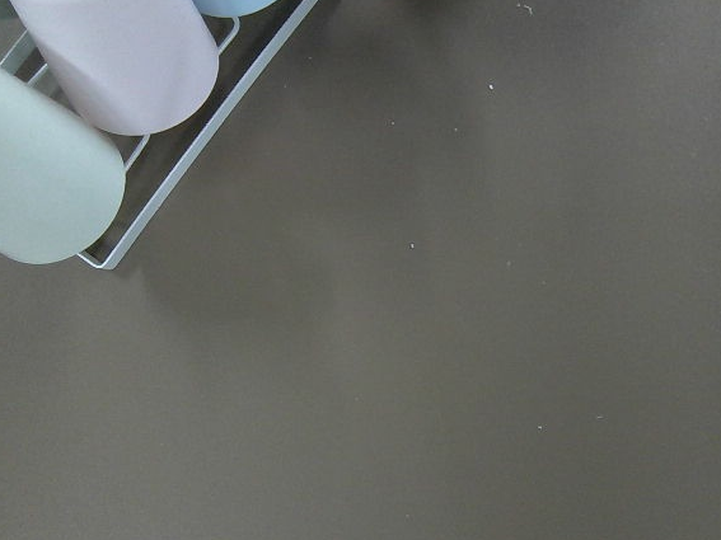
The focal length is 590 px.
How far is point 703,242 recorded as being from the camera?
1.175ft

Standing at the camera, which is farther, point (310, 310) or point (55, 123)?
point (310, 310)

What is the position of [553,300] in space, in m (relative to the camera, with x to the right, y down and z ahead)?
(0.118, 0.019, 0.359)

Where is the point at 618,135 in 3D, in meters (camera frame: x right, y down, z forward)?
(0.160, -0.084, 0.365)

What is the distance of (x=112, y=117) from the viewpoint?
275 millimetres

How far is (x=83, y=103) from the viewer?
270mm

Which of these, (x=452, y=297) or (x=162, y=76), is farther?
(x=452, y=297)

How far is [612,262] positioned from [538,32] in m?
0.151

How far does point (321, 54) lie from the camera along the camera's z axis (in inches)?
14.85

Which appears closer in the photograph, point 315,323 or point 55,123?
point 55,123

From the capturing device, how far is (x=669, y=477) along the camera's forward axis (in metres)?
0.348

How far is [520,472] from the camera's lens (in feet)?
1.154

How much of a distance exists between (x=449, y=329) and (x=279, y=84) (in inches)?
7.36

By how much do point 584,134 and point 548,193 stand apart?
0.044 m

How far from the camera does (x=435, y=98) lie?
0.372 meters

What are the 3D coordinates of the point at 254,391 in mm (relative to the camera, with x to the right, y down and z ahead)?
(-65, 75, 362)

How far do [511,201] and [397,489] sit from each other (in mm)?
190

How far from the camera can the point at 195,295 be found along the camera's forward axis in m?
0.368

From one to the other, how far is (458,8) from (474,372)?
0.229 metres

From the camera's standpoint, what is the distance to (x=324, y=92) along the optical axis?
1.230 feet

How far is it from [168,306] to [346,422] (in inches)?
5.15
